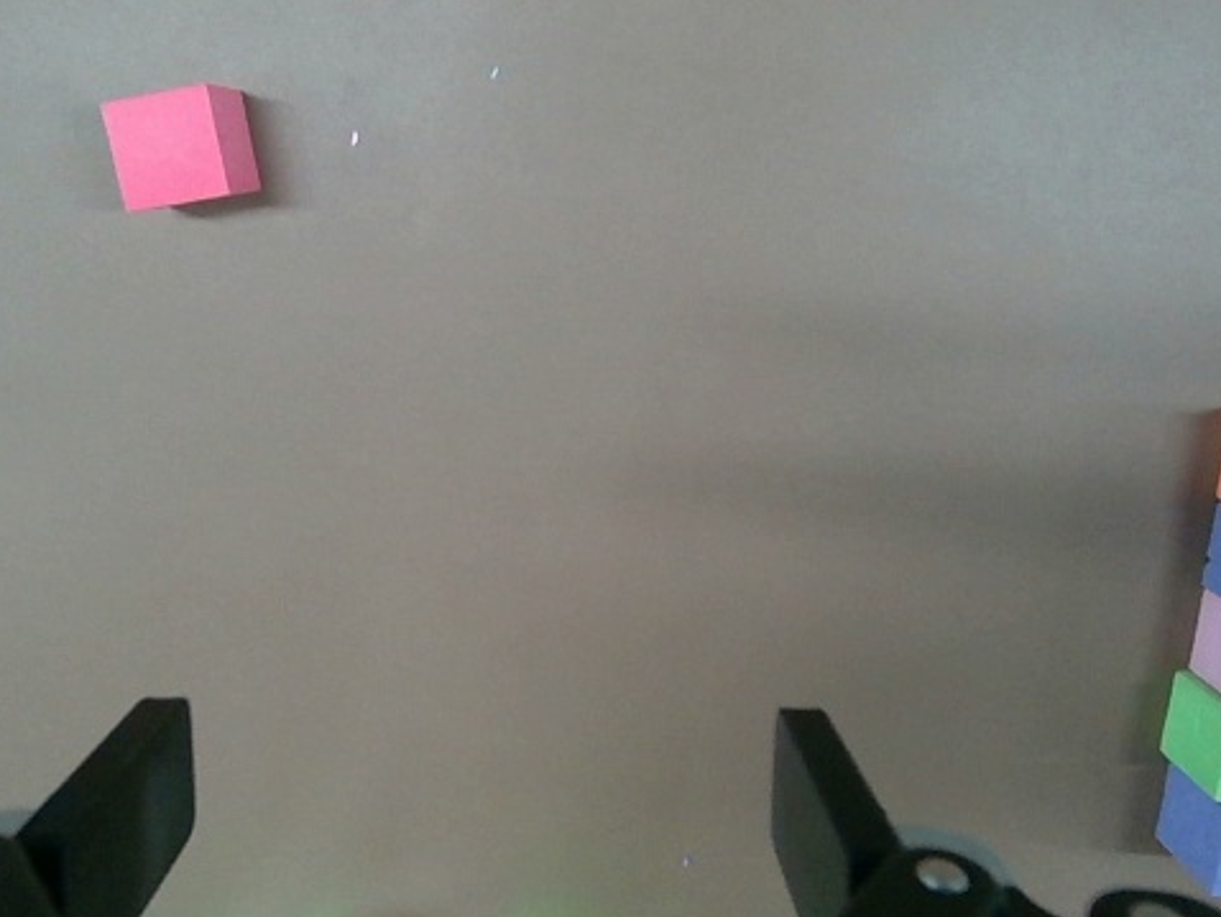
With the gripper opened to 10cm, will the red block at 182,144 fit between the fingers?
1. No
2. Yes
2.

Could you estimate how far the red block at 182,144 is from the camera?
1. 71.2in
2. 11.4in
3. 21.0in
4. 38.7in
3.

